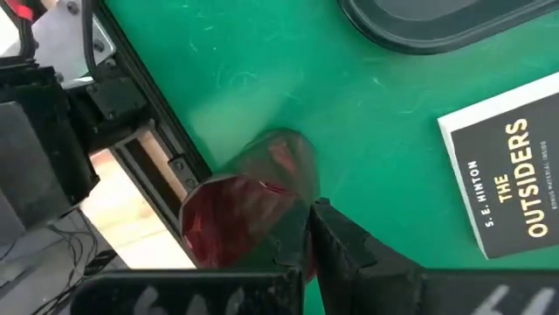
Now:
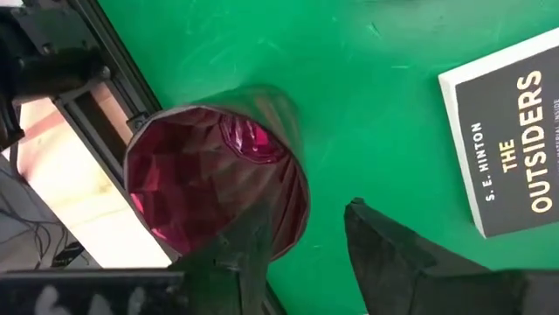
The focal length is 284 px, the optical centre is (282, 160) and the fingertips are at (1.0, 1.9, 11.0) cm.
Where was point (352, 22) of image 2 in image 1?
[361, 76]
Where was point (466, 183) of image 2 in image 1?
[468, 211]
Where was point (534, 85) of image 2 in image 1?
[521, 130]
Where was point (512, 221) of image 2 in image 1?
[511, 244]
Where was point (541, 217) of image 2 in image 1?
[538, 241]
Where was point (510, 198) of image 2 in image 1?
[508, 224]
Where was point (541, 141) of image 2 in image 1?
[532, 176]
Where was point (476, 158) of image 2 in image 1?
[474, 190]
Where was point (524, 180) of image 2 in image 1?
[520, 209]
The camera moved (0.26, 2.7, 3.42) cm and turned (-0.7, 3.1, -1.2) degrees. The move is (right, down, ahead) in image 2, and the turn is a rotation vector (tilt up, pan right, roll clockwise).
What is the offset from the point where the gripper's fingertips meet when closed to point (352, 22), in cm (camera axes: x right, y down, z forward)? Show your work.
Match in image 1: (361, 76)
Lens distortion: small
Without the rotation = (361, 76) rotated by (0.7, -3.1, 1.2) degrees = (347, 75)
Parallax in y = 75 - 22 = 53 px
Pixels from centre = 75 - 160 = -85 px
Depth = (focal length × move down - pixels from centre × move ahead) / parallax = (284 × 2.7 - (-85) × 3.42) / 53 = (766.8 - (-290.7)) / 53 = 1057.5 / 53 = 20.0 cm
Right of the camera = (x - centre x) × depth / focal length = (352 - 282) × 20.0 / 284 = 4.9 cm
Down from the camera = (y - centre y) × depth / focal length = (22 - 160) × 20.0 / 284 = -9.7 cm
From the fingertips = (right, down, depth) - fingertips = (4.9, -9.7, 20.0) - (1.0, 1.9, 11.0) = (3.9, -11.6, 9.0) cm
Between the fingers? no
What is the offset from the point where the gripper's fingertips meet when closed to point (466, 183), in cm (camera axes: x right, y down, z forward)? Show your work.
Match in image 1: (468, 211)
Lens distortion: small
Without the rotation = (468, 211) rotated by (0.7, -3.1, 1.2) degrees = (445, 209)
Parallax in y = 209 - 183 = 26 px
Pixels from centre = 209 - 160 = 49 px
Depth = (focal length × move down - pixels from centre × move ahead) / parallax = (284 × 2.7 - 49 × 3.42) / 26 = (766.8 - 167.58) / 26 = 599.22 / 26 = 23.0 cm
Right of the camera ≈ 15.2 cm
Down from the camera ≈ 1.9 cm
From the fingertips = (right, down, depth) - fingertips = (15.2, 1.9, 23.0) - (1.0, 1.9, 11.0) = (14.2, 0.0, 12.0) cm
Between the fingers? no
